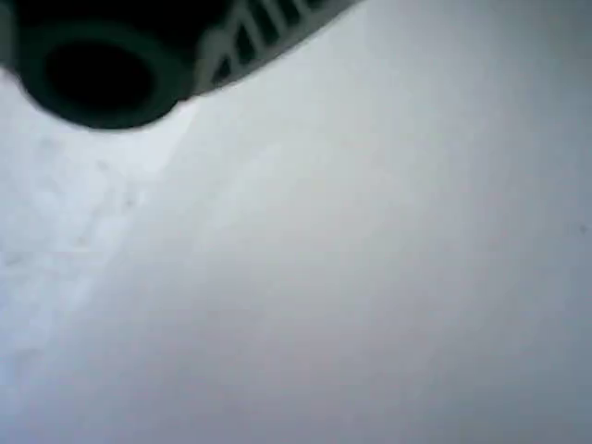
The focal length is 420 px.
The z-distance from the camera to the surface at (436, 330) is 23.1 centimetres.
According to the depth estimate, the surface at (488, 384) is 23.7 centimetres from the camera.
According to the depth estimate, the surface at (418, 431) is 23.3 centimetres from the camera.
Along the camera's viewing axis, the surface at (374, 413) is 22.9 centimetres out.
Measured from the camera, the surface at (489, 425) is 23.9 centimetres away.
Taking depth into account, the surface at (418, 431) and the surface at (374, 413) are 2.8 centimetres apart.
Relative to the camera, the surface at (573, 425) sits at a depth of 24.6 centimetres.
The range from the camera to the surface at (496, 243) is 23.3 centimetres.
